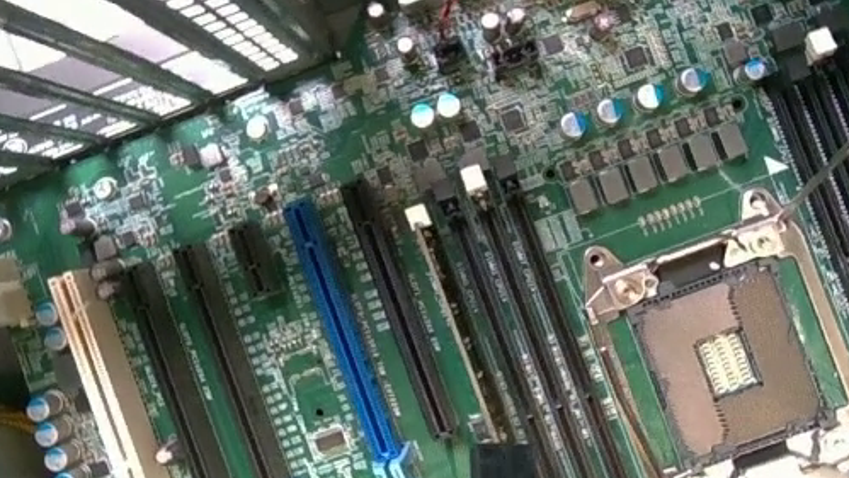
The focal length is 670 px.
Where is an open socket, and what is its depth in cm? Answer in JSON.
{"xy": [742, 368], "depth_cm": 22.2}
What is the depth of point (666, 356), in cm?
22.2
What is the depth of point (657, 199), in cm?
22.4
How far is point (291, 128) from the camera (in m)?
0.23
